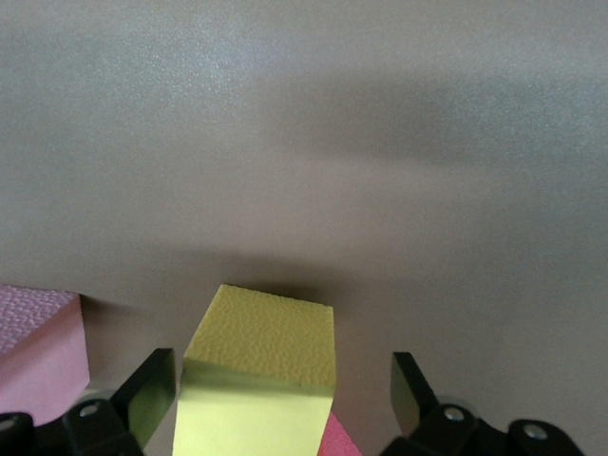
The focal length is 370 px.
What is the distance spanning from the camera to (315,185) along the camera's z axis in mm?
172

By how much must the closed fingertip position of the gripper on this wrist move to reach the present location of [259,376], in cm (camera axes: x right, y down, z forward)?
(-0.7, -0.8, -2.6)

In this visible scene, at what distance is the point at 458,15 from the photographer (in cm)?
14.4

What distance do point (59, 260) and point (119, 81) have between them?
10.1 centimetres

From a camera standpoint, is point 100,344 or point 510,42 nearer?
point 510,42

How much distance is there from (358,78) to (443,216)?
2.91 inches

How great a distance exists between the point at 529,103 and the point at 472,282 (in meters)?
0.087

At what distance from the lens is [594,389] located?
20.6 centimetres

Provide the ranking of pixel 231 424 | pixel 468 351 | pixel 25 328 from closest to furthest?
pixel 231 424 < pixel 25 328 < pixel 468 351

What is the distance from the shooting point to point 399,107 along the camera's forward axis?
0.158m

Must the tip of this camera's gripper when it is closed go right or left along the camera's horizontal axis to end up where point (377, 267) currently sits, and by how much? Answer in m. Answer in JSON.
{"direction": "right", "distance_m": 0.046}

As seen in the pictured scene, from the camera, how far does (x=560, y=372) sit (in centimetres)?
20.2

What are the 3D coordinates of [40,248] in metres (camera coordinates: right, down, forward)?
(-0.139, 0.009, 0.191)

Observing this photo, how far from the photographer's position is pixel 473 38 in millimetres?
147

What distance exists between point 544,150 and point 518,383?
131 millimetres

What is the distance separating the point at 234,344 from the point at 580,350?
184 mm

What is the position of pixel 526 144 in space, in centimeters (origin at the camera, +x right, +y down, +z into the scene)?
(9.7, -3.8, 16.1)

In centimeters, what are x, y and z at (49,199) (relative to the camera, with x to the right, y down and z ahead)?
(-12.7, -1.6, 18.1)

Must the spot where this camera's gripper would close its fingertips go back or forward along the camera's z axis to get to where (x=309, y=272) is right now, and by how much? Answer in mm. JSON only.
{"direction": "forward", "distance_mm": 24}

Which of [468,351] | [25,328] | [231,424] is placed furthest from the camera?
[468,351]

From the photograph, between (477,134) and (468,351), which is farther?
(468,351)

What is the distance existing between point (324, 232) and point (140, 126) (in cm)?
9.8

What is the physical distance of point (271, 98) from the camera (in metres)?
0.159

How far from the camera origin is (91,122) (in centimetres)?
16.6

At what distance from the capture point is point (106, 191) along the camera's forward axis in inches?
6.99

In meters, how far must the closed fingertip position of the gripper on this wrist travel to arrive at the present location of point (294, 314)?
0.027
